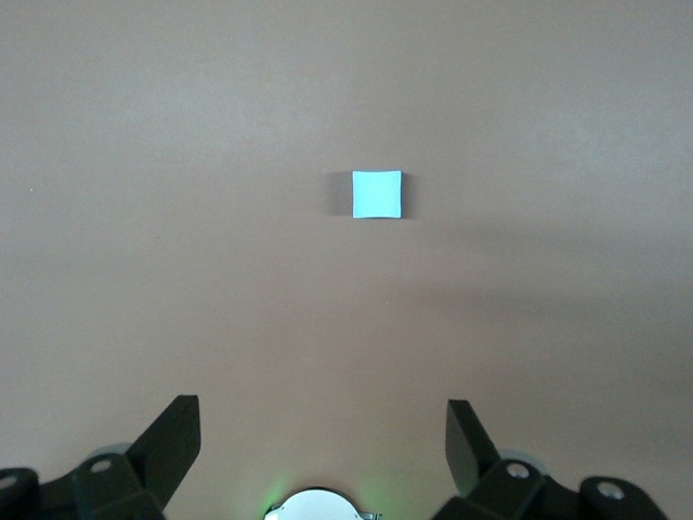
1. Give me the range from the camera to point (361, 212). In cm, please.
54.1 cm
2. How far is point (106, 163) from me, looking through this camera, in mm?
605 mm
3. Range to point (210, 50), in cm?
56.5 cm
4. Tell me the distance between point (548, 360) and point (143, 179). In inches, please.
26.0 in
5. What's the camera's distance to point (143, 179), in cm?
60.8 cm
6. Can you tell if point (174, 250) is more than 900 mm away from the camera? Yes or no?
no
